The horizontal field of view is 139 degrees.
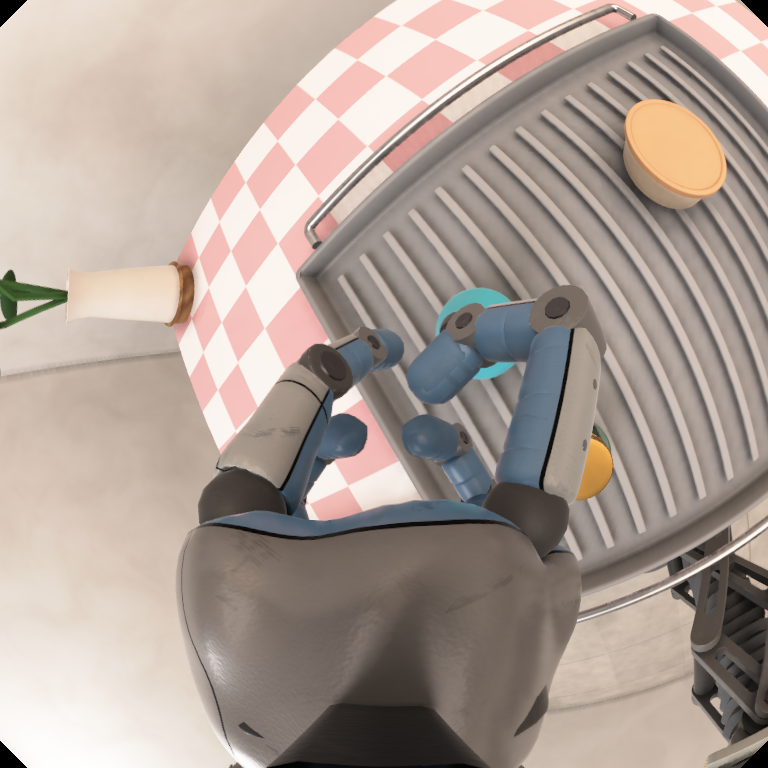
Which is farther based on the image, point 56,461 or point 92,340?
point 92,340

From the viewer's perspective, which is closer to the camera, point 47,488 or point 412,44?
point 412,44

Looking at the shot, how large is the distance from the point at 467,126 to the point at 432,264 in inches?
7.33

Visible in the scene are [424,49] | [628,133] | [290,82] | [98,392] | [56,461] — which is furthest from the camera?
[98,392]

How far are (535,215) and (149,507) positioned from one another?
187.0cm

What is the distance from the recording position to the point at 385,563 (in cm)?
2.9

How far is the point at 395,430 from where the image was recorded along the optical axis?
1.285 ft

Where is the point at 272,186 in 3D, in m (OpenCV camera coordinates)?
(-0.206, -0.365, 0.480)

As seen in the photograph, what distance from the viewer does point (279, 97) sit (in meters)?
0.75

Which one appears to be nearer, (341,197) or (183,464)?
(341,197)

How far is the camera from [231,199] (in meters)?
0.54

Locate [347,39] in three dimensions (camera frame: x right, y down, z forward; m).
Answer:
(-0.072, -0.680, 0.351)

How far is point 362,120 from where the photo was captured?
37.3 cm

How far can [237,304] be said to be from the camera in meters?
0.56

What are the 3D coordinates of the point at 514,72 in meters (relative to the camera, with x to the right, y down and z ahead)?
(0.177, -0.422, 0.251)

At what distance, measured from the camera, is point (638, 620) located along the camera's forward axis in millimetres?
805

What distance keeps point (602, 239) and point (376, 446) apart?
39.3 cm

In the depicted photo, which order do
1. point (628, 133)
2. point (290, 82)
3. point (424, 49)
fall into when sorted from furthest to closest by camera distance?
point (290, 82), point (424, 49), point (628, 133)

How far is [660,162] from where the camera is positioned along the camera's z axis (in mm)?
158

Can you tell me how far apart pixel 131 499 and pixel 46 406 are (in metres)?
0.70

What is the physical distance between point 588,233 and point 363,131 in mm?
356

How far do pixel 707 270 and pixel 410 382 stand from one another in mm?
381

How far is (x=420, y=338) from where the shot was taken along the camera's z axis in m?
0.37
